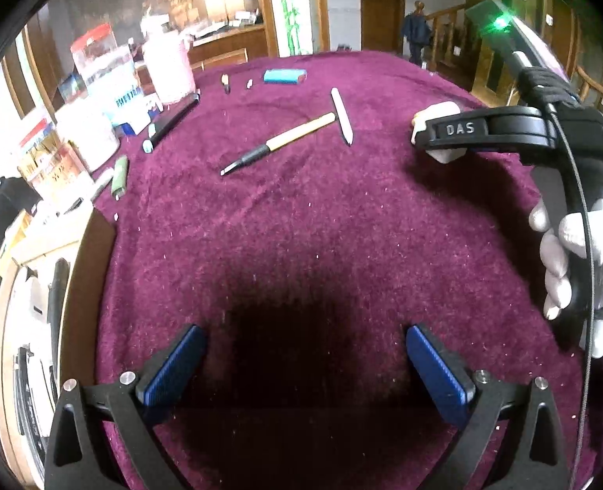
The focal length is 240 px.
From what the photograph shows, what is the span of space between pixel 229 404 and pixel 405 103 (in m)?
0.37

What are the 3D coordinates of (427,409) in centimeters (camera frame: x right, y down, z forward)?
(6.1, 7.9, 8.5)

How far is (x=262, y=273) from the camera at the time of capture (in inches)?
5.41

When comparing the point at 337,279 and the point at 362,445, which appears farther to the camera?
the point at 337,279

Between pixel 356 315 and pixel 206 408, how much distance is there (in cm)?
9.3

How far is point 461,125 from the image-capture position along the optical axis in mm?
112

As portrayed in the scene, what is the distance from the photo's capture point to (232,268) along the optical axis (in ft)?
0.46

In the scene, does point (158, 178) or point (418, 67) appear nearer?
point (158, 178)

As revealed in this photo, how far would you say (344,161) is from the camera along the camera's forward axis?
7.53 inches

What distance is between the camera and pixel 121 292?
0.445 ft

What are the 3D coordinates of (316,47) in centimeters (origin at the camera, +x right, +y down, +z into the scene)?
(7.4, -103.2, 94.1)

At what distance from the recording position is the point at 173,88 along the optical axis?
327mm

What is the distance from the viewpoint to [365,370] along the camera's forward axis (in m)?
0.10

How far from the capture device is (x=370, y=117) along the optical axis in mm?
238

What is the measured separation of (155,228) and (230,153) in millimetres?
101

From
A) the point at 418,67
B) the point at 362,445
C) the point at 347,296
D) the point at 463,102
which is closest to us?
the point at 362,445

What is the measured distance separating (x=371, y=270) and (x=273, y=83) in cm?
36.2

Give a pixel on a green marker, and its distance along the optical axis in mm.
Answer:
[119, 176], 211 mm
